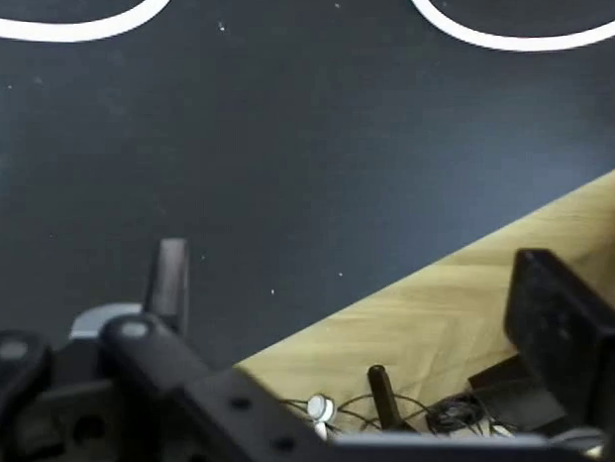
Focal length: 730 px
Q1. Check whether the distance from the camera to the point at (455, 294) exceeds 1 meter.
a: No
b: Yes
A1. b: Yes

Q2. Find the distance between the point at (375, 206) and the camera.
a: 0.516 meters
b: 0.175 meters
c: 0.300 meters
A2. a: 0.516 meters

Q3. Find the depth of the point at (187, 22).
a: 0.860 meters
b: 0.396 meters
c: 4.043 meters
d: 1.864 meters
A3. b: 0.396 meters

Q4. How far off is the point at (184, 109) from whoever took this picture?
a: 0.908 meters
b: 0.435 meters
c: 0.208 meters
d: 0.100 meters
A4. b: 0.435 meters

Q5. How far does the camera sit from the point at (154, 308)?
a: 0.053 meters
b: 0.082 meters
c: 0.127 meters
A5. c: 0.127 meters

Q6. does the point at (117, 135) sit further than 0.75 meters away from the lens
a: No
b: Yes
A6. a: No

Q7. Estimate the camera's range to the point at (611, 235).
a: 2.771 meters
b: 1.714 meters
c: 4.481 meters
d: 1.060 meters
A7. b: 1.714 meters

Q8. Measure the point at (154, 308) to the point at (184, 109), straight line.
a: 0.182 meters
b: 0.102 meters
c: 0.323 meters
d: 0.058 meters
A8. c: 0.323 meters

